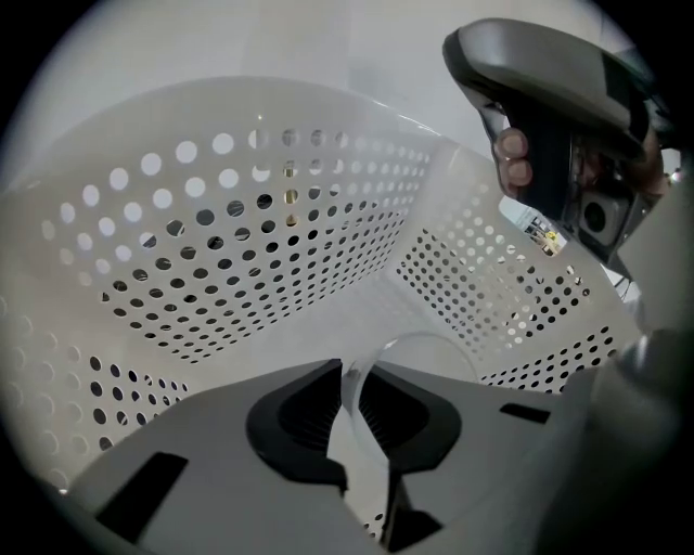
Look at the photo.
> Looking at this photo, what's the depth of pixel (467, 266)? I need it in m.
Its depth is about 0.163 metres.
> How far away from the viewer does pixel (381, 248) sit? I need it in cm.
Roughly 19.2 centimetres from the viewpoint.
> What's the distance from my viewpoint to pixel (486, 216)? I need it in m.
The camera is 0.130 metres from pixel (486, 216).
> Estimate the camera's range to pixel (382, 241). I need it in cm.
The depth is 18.1 centimetres.
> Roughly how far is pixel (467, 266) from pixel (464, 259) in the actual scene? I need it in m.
Around 0.008 metres.
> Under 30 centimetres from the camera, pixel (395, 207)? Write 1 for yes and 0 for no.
1
